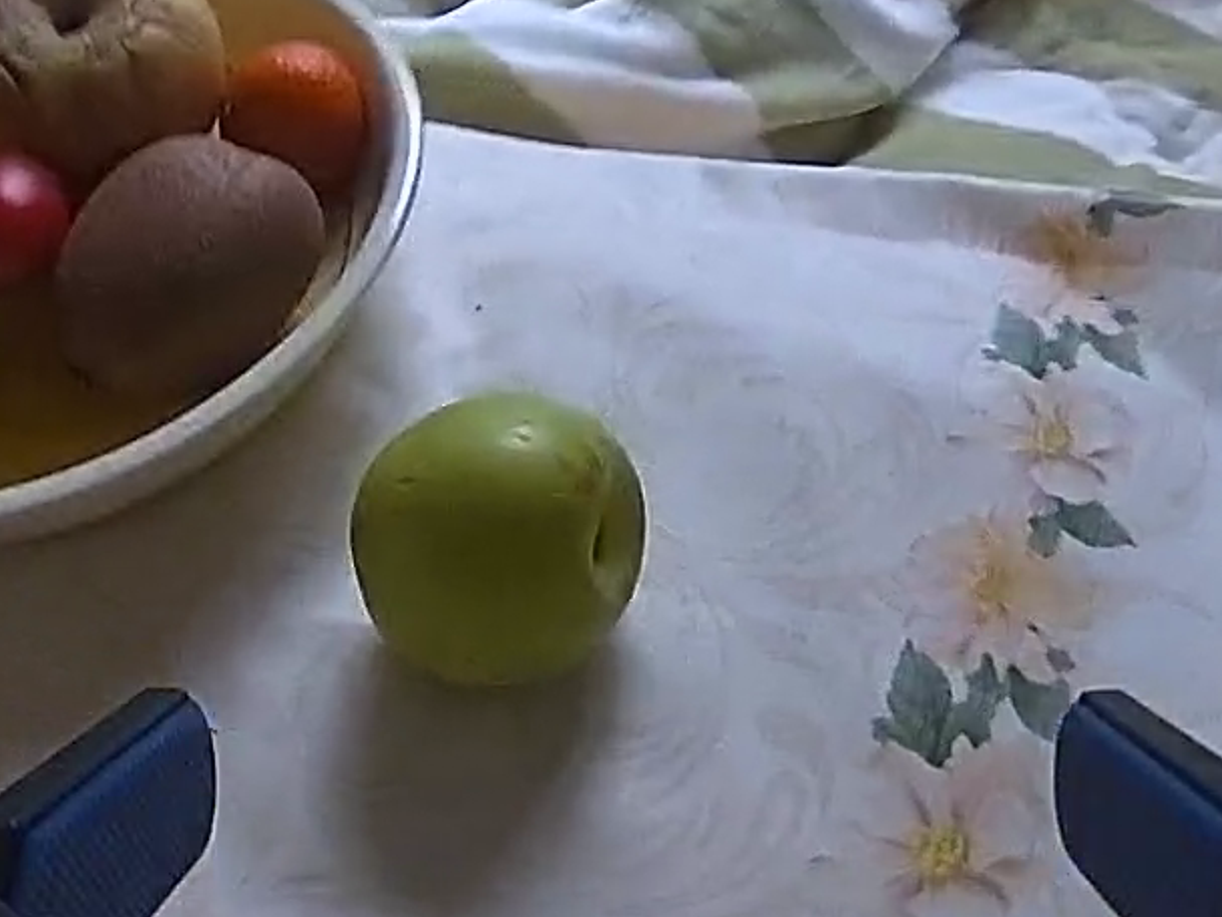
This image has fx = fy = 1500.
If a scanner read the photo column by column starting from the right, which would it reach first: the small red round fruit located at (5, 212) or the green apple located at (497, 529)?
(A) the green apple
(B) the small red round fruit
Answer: A
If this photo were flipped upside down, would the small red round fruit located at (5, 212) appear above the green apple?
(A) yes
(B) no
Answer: B
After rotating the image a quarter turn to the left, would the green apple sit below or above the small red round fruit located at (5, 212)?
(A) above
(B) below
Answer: A
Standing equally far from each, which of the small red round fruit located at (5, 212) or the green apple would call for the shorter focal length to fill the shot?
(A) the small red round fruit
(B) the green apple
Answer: B
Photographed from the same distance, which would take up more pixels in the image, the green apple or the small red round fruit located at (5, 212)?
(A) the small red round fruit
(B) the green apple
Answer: B
